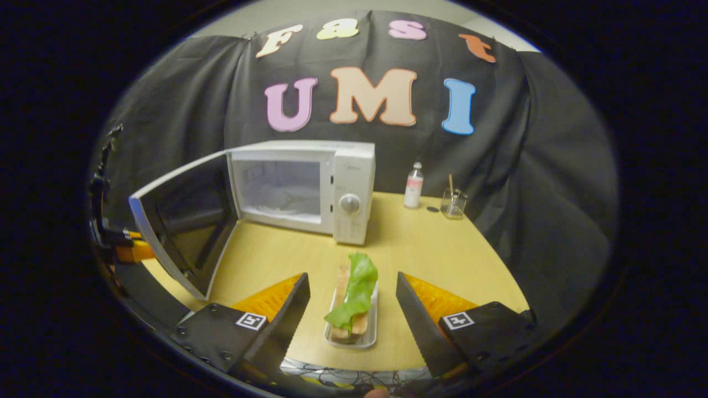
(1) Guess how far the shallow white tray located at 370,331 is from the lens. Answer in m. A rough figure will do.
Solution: 0.21
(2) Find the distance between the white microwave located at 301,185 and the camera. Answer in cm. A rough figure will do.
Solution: 57
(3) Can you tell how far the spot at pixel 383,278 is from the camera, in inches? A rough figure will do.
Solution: 14
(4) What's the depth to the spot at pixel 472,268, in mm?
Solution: 360
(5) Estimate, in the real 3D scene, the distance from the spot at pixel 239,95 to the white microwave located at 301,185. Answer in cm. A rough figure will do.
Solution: 78
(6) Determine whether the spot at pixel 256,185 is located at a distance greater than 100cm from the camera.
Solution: Nope
